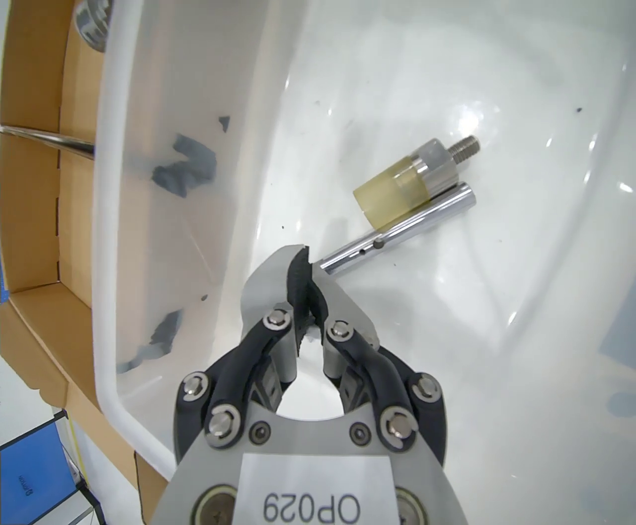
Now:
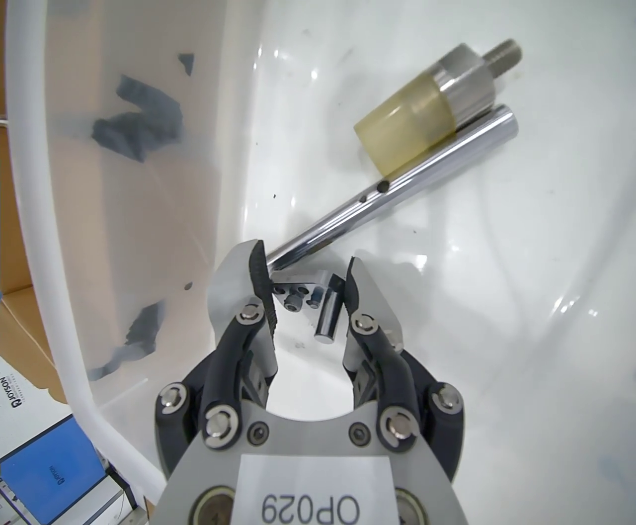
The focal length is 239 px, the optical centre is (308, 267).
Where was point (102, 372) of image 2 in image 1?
[128, 366]
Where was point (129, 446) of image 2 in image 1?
[148, 431]
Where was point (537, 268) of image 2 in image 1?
[490, 300]
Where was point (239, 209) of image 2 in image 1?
[251, 235]
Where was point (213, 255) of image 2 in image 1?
[225, 272]
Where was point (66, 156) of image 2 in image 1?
[126, 190]
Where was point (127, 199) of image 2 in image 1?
[166, 224]
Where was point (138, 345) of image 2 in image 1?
[159, 346]
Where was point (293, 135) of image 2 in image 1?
[302, 181]
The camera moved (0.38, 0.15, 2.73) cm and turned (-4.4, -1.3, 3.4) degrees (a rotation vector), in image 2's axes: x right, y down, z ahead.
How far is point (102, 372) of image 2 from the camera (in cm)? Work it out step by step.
In image 1: (128, 366)
Lens distortion: too large to triangulate
Estimated depth: about 11.4 cm
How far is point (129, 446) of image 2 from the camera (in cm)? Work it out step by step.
In image 1: (148, 431)
Lens distortion: too large to triangulate
Estimated depth: about 9.9 cm
